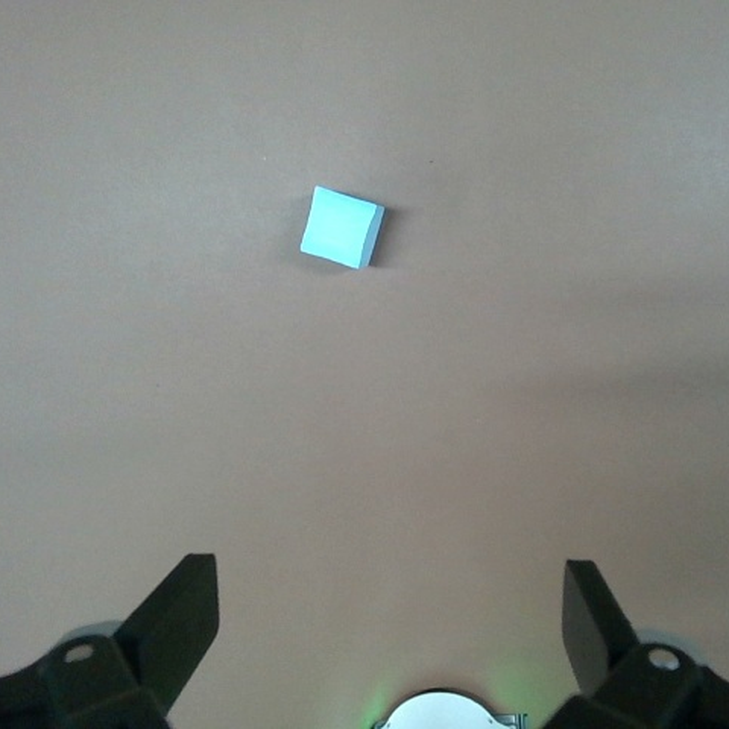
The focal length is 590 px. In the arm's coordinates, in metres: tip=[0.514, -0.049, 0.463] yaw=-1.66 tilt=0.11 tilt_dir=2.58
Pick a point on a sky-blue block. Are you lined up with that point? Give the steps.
Sky-blue block: pixel (343, 224)
Where the gripper would land: (440, 349)
Error right in the picture ≈ -0.086 m
Error up in the picture ≈ 0.127 m
Picture right, in the arm's axes = (cos(yaw), sin(yaw)) = (cos(-1.66), sin(-1.66)) = (-0.089, -0.996)
Picture up, in the arm's axes = (-sin(yaw), cos(yaw)) = (0.996, -0.089)
Move = error right × picture right + error up × picture up = -0.086 × (-0.089, -0.996) + 0.127 × (0.996, -0.089) = (0.134, 0.074) m
New position = tip + move = (0.514, -0.049) + (0.134, 0.074) = (0.648, 0.025) m
Distance to move = √(0.134² + 0.074²) = 0.153 m
Lined up (within 0.02 m)? 0.153 ≥ 0.02, so no
